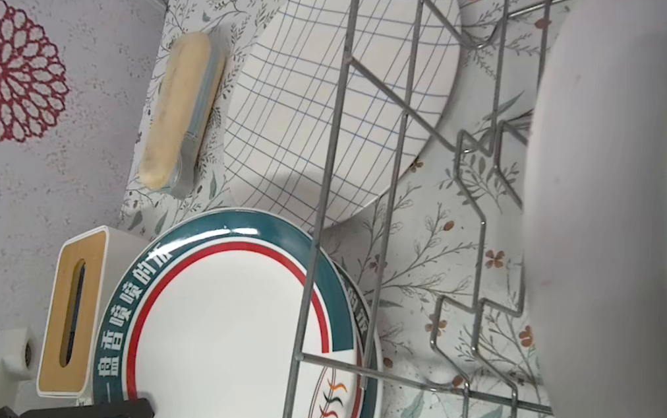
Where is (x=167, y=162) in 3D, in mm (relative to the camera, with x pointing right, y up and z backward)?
(-186, 46, -484)

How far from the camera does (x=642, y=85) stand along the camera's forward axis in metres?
0.133

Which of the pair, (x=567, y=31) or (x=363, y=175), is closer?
(x=567, y=31)

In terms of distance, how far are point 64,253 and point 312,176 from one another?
0.355 meters

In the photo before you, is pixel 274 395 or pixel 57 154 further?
pixel 57 154

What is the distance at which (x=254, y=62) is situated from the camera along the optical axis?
1.625 feet

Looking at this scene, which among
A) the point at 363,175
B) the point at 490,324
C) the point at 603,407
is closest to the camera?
the point at 603,407

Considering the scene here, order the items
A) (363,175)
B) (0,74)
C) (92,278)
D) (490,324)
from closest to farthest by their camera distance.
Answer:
(490,324), (363,175), (92,278), (0,74)

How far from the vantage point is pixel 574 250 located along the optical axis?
0.392 ft

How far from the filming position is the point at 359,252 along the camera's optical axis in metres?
0.350

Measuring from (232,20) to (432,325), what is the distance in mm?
438

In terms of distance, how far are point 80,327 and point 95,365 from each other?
179mm

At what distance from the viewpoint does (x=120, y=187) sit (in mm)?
683

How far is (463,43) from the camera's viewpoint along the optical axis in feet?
1.108

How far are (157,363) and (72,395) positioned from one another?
0.681 feet

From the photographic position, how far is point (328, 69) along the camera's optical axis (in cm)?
42.8

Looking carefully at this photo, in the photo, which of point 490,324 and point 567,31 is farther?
point 490,324

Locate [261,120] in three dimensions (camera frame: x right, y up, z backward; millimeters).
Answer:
(-76, 83, -463)

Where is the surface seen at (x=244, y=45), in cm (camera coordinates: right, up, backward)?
(-10.7, 17.5, -53.1)

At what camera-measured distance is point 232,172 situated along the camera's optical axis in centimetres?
45.5

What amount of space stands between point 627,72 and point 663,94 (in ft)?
0.041

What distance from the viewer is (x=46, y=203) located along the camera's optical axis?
59.2cm

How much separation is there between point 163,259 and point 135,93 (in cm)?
48.4
